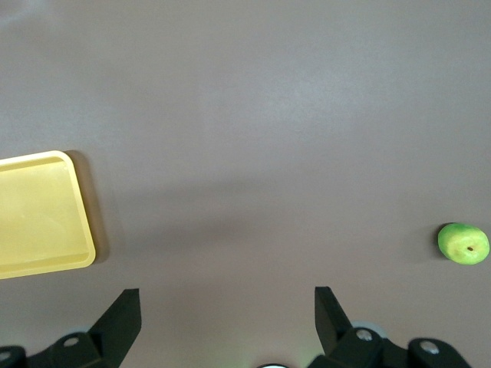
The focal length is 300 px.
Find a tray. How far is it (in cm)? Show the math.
Pixel: (44, 231)
Endpoints: (31, 154), (48, 271)
Apparent span = sqrt((48 - 31)**2 + (271 - 154)**2) = 118 px
True span ~ 26.6 cm
Depth = focal length * true span / apparent span = 300 * 26.6 / 118 = 67.6 cm
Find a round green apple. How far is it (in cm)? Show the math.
Pixel: (464, 244)
Endpoints: (463, 224), (463, 264)
Apparent span = 264 - 224 = 40 px
True span ~ 7.8 cm
Depth = focal length * true span / apparent span = 300 * 7.8 / 40 = 58.5 cm
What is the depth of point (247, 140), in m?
0.622
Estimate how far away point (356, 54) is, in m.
0.580
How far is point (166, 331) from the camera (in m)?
0.712
